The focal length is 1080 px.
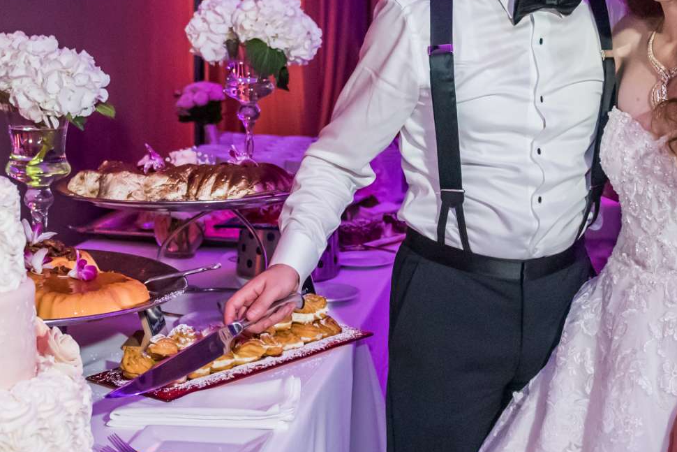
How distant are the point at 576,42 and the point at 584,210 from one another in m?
0.32

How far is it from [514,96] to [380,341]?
768 millimetres

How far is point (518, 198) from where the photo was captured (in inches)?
78.4

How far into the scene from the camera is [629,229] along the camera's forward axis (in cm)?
190

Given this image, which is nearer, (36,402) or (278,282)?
(36,402)

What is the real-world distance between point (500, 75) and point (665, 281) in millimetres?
488

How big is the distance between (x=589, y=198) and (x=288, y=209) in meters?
0.58

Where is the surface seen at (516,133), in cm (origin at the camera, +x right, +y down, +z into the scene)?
(33, -17, 199)

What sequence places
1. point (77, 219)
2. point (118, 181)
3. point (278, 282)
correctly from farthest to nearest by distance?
point (77, 219) > point (118, 181) > point (278, 282)

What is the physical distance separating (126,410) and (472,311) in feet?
2.22

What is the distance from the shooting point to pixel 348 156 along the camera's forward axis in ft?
6.90

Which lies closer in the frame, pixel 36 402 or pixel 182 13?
pixel 36 402

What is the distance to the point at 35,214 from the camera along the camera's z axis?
7.05 feet

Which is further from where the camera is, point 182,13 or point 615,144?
point 182,13

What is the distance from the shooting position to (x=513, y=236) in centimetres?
200

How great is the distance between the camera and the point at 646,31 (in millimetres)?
1977

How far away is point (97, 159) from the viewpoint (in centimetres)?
503

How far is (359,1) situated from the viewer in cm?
1061

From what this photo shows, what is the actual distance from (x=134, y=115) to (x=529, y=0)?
12.2 feet

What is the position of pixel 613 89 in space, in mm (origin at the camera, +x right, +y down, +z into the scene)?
(517, -256, 1984)

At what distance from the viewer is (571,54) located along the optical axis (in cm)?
200

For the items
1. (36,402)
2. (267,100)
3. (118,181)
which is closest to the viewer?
(36,402)

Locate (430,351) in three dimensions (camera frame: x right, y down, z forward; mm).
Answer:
(175, 233, 2029)
